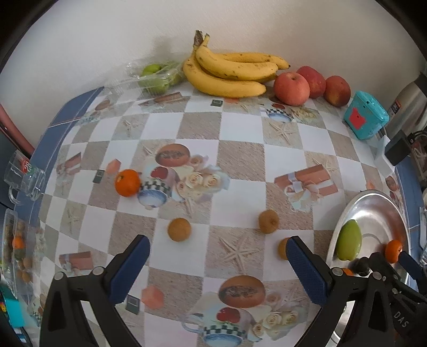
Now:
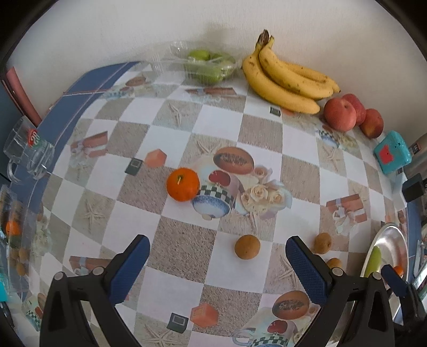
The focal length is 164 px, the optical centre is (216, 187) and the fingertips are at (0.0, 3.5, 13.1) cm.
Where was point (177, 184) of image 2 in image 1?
[118, 183]
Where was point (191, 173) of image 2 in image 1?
[132, 172]
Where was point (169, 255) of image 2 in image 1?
[122, 242]
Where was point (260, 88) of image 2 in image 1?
[199, 85]
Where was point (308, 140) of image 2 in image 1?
[251, 120]
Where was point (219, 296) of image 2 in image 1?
[162, 278]
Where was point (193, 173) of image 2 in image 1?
[133, 172]
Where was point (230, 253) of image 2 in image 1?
[167, 237]
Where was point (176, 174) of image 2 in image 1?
[119, 175]
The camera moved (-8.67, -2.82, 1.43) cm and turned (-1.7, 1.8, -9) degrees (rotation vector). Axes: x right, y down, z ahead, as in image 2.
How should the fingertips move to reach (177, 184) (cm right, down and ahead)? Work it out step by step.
Same point in image 1: (118, 183)
Lens distortion: too large to triangulate
Depth by eye ≈ 16.6 cm
Right of the camera = (x − centre x) × depth / focal length = (177 − 216) × 16.6 / 164 = -3.9 cm
Down from the camera = (y − centre y) × depth / focal length = (184 − 187) × 16.6 / 164 = -0.3 cm
From the fingertips = (right, down, depth) − fingertips = (-3.9, -0.3, 16.6) − (0.0, 3.5, 13.1) = (-3.9, -3.8, 3.5) cm
Is that point where the fingertips would close? no
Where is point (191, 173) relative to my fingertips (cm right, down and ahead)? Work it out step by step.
Same point in image 1: (132, 172)
Lens distortion: too large to triangulate
Depth by eye ≈ 17.6 cm
Right of the camera = (x − centre x) × depth / focal length = (191 − 216) × 17.6 / 164 = -2.7 cm
Down from the camera = (y − centre y) × depth / focal length = (173 − 187) × 17.6 / 164 = -1.5 cm
From the fingertips = (right, down, depth) − fingertips = (-2.7, -1.5, 17.6) − (0.0, 3.5, 13.1) = (-2.7, -5.0, 4.5) cm
Is that point where the fingertips would close? no
